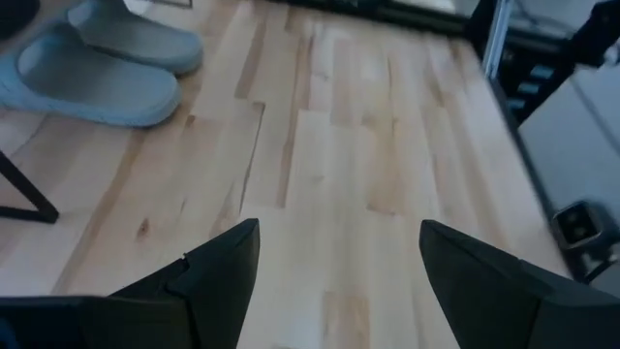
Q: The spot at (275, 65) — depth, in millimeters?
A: 492 millimetres
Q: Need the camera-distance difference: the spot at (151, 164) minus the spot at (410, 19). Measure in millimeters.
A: -257 millimetres
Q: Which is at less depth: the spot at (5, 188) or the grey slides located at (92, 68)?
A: the spot at (5, 188)
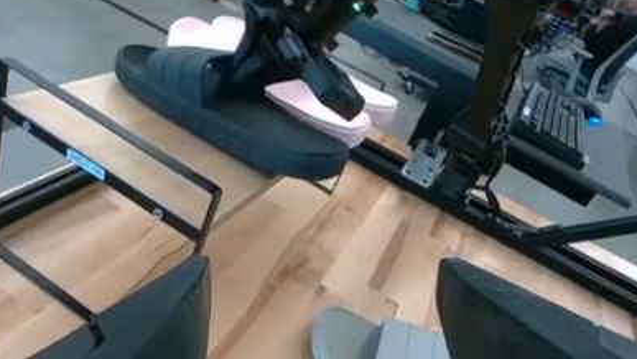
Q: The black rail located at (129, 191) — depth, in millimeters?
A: 352 millimetres
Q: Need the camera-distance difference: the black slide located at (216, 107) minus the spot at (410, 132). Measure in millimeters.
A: -618 millimetres
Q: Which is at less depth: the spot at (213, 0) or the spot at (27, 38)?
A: the spot at (27, 38)
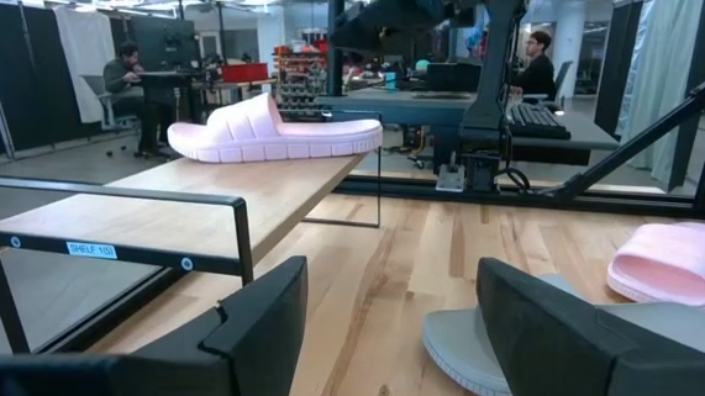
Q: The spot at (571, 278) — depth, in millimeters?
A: 446 millimetres
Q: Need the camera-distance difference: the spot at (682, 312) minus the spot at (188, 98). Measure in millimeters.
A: -3121 millimetres
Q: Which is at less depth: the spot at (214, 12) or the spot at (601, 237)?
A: the spot at (601, 237)
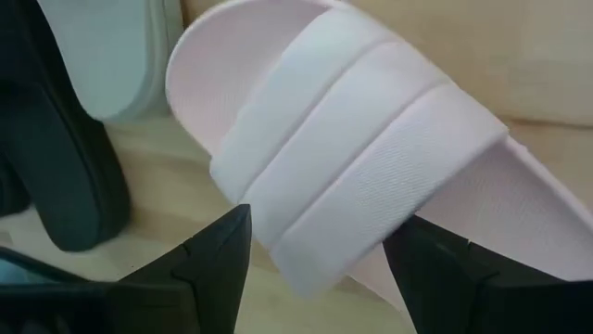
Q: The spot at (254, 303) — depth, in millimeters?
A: 204 millimetres
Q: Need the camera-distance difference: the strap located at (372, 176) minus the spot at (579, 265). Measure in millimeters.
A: -25 millimetres
